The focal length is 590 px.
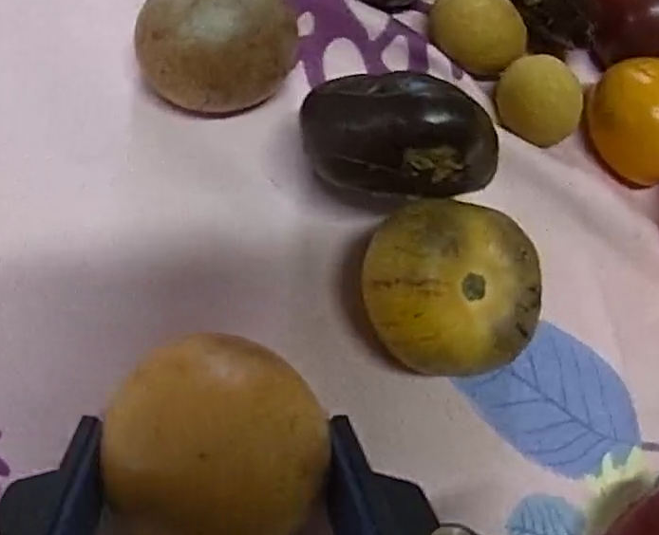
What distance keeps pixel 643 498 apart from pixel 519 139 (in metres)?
0.10

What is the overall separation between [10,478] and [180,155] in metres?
0.09

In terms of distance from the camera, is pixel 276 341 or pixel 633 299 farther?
pixel 633 299

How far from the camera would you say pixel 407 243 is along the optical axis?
119 mm

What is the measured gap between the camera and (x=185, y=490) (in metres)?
0.10

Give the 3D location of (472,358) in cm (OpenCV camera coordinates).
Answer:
(3.1, 1.9, 12.1)

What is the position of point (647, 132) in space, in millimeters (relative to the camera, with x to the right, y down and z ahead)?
(93, -38, 148)

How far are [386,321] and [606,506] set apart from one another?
0.09 metres

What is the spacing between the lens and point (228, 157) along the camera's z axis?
0.14 m

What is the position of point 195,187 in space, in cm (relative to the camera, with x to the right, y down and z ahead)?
(-3.3, -2.0, 14.0)

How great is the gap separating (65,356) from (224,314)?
0.125 feet

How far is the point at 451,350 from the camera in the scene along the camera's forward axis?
0.392 ft

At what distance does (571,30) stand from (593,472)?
12.4cm

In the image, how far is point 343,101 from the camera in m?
0.12

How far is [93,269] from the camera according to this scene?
0.13 m

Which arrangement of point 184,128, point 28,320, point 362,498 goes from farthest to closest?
1. point 184,128
2. point 28,320
3. point 362,498

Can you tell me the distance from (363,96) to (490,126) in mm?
29

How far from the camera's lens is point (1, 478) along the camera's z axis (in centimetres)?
11.0

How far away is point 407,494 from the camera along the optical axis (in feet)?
0.31

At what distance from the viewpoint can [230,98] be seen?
0.450ft

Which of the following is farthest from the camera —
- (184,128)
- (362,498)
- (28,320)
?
(184,128)

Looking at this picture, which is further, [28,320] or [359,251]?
[359,251]

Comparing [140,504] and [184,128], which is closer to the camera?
[140,504]
